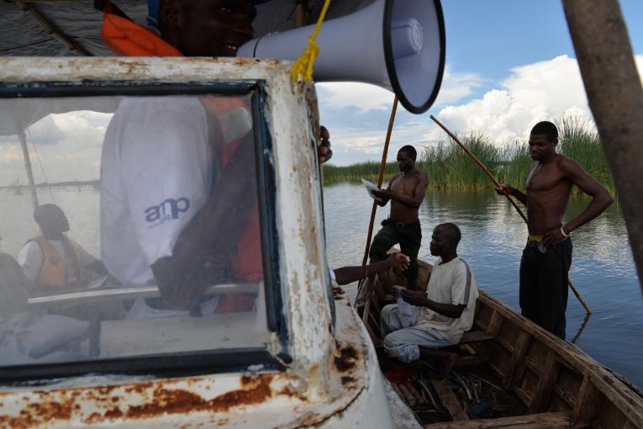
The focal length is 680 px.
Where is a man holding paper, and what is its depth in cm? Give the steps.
Location: (434, 307)
Opposite edges: (408, 361), (459, 230)
Span in the image = sqrt((459 - 408)^2 + (361 - 230)^2) = 141 px
Actual span ≈ 99.1 cm
Depth = focal length * actual span / span in the image = 680 * 99.1 / 141 = 477.9 cm
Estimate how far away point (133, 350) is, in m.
2.187
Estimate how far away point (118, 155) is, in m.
2.263
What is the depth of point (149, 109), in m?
2.235
